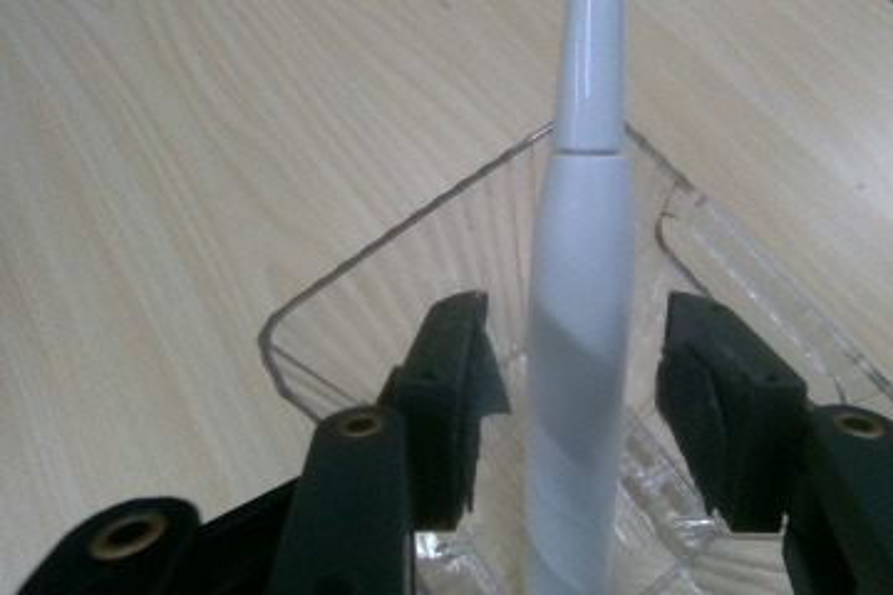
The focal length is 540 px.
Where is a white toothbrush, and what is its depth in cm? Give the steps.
Location: (581, 234)
Edges: (532, 294), (629, 300)
Span in pixels = √((629 − 532)² + (300 − 294)²) = 97 px
Physical span ≈ 1.7 cm
Depth = focal length × physical span ÷ span in pixels = 540 × 1.7 ÷ 97 = 9.5 cm
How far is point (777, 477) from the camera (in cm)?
7.4
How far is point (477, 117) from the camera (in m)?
0.266
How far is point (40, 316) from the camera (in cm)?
22.5
